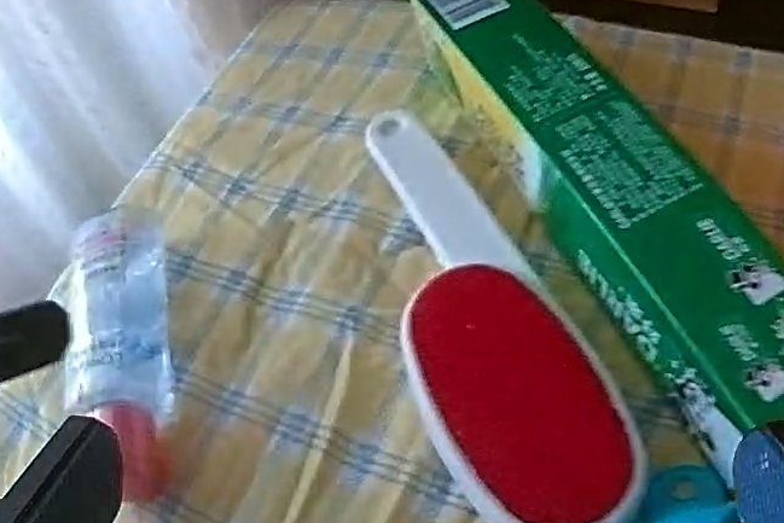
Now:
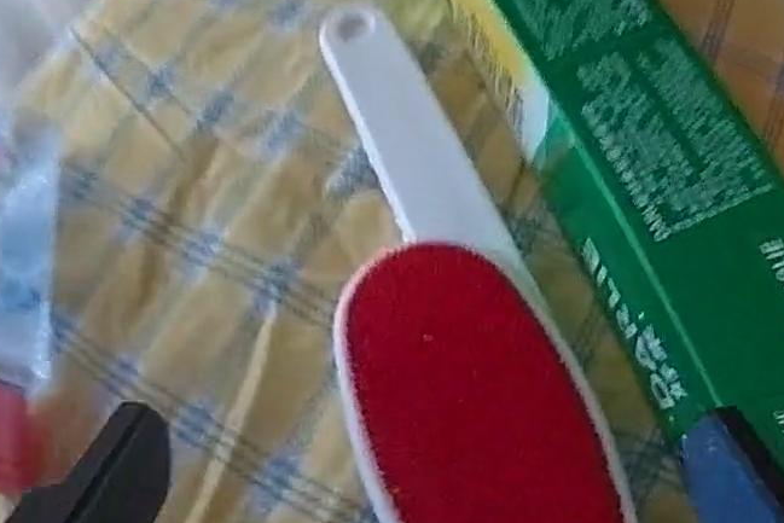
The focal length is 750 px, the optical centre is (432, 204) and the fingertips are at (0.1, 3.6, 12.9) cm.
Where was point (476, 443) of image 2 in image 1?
[513, 405]
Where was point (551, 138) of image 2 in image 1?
[544, 181]
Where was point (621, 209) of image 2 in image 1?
[595, 214]
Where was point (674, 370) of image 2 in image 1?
[650, 321]
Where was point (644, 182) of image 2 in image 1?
[609, 194]
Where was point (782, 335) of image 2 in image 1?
[718, 278]
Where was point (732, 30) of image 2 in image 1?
[684, 97]
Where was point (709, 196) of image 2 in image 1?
[656, 196]
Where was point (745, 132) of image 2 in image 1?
[684, 157]
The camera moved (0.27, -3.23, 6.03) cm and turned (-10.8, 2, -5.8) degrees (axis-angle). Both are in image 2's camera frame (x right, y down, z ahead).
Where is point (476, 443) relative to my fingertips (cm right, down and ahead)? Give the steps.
Match in image 1: (513, 405)
Lens distortion: small
Without the rotation = (513, 405) rotated by (10.8, -2, 5.8) degrees = (471, 265)
Disparity in y = 265 - 443 = -178 px
Pixels from centre = 265 - 204 = 61 px
Depth = (focal length * move down - pixels from centre * move ahead) / disparity = (750 * (-3.23) - 61 * 6.03) / (-178) = (-2422.5 - 367.83) / (-178) = -2790.33 / (-178) = 15.7 cm
Right of the camera: about 1.0 cm
Down from the camera: about 5.2 cm
From the fingertips = (right, down, depth) - fingertips = (1.0, 5.2, 15.7) - (0.1, 3.6, 12.9) = (0.9, 1.6, 2.8) cm
Would the fingertips close on that exact spot? no
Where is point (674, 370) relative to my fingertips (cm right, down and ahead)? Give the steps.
Match in image 1: (650, 321)
Lens distortion: large, but it mostly cancels out here
Without the rotation = (650, 321) rotated by (10.8, -2, 5.8) degrees = (614, 198)
Disparity in y = 198 - 370 = -172 px
Pixels from centre = 198 - 204 = -6 px
Depth = (focal length * move down - pixels from centre * move ahead) / disparity = (750 * (-3.23) - (-6) * 6.03) / (-172) = (-2422.5 - (-36.18)) / (-172) = -2386.32 / (-172) = 13.9 cm
Right of the camera: about 4.7 cm
Down from the camera: about 3.2 cm
From the fingertips = (right, down, depth) - fingertips = (4.7, 3.2, 13.9) - (0.1, 3.6, 12.9) = (4.6, -0.4, 1.0) cm
Would the fingertips close on that exact spot? maybe
